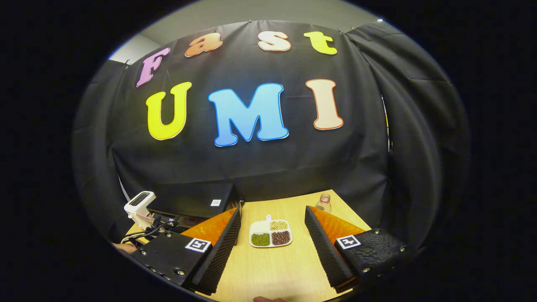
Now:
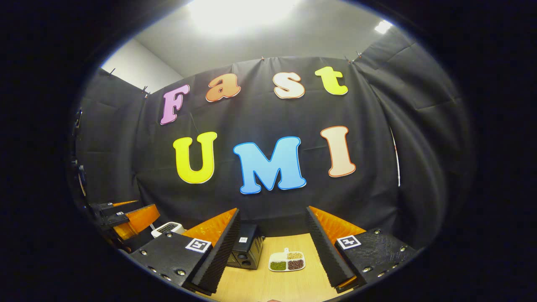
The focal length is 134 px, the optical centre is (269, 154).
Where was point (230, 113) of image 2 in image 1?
[208, 64]
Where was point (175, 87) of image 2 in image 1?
[155, 52]
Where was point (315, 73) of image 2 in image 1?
[304, 34]
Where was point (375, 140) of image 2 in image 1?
[364, 100]
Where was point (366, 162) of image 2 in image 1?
[354, 118]
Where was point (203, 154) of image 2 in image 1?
[175, 105]
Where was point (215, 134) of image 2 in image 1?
[189, 83]
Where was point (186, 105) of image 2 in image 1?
[164, 64]
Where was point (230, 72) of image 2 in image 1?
[214, 32]
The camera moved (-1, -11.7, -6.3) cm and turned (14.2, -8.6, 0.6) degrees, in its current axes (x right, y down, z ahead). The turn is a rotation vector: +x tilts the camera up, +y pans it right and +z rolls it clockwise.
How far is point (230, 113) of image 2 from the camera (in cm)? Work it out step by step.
Same point in image 1: (208, 64)
Lens distortion: too large to triangulate
Depth: about 68.3 cm
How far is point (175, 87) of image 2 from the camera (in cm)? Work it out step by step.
Same point in image 1: (155, 52)
Lens distortion: too large to triangulate
Depth: about 75.3 cm
